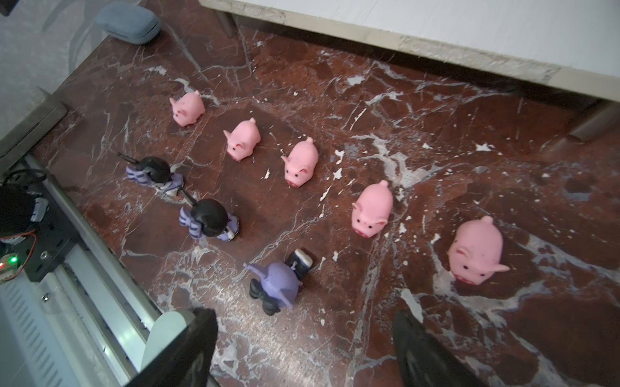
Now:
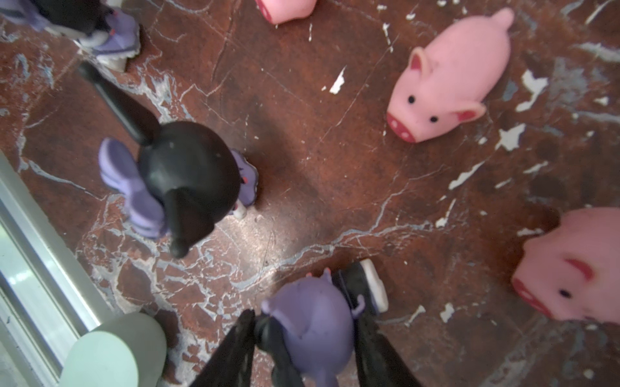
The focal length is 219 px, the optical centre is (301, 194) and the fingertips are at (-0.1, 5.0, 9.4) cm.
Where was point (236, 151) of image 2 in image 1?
[228, 211]
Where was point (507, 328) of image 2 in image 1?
[363, 253]
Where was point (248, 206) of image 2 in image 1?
[235, 235]
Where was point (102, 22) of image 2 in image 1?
[170, 178]
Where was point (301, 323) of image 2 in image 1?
[266, 272]
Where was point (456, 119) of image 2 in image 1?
[304, 173]
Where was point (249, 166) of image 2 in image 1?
[234, 216]
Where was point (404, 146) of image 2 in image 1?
[298, 189]
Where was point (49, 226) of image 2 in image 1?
[134, 281]
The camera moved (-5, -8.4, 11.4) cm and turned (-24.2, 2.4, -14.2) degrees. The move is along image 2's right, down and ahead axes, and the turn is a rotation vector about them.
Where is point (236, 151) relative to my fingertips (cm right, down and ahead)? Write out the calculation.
In image 1: (228, 211)
Lens distortion: small, but non-square pixels can throw off triangulation
Depth by eye ≈ 11.4 cm
Right of the camera = (x - centre x) * depth / focal length = (236 - 301) * 11.4 / 219 = -3.4 cm
Down from the camera = (y - centre y) * depth / focal length = (151 - 194) * 11.4 / 219 = -2.2 cm
Offset = (right, down, depth) - fingertips = (-3.4, -2.2, 11.4) - (-0.1, 5.0, 9.4) = (-3.3, -7.2, 2.0) cm
Would closing now pinch that exact spot? no
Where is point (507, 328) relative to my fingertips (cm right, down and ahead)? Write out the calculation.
In image 1: (363, 253)
Lens distortion: small
Corrected for the turn = (363, 253) rotated by (24.2, -2.4, 14.2) degrees = (347, 171)
Parallax in x = 347 - 507 = -160 px
Pixels from centre = 347 - 301 = 46 px
Depth = (focal length * move right - pixels from centre * move ahead) / parallax = (219 * (-5) - 46 * 11.4) / (-160) = (-1095 - 524.4) / (-160) = -1619.4 / (-160) = 10.1 cm
Right of the camera ≈ 9.5 cm
Down from the camera ≈ 5.8 cm
Offset = (right, down, depth) - fingertips = (9.5, 5.8, 10.1) - (-0.1, 5.0, 9.4) = (9.6, 0.8, 0.7) cm
Would closing now pinch that exact spot? no
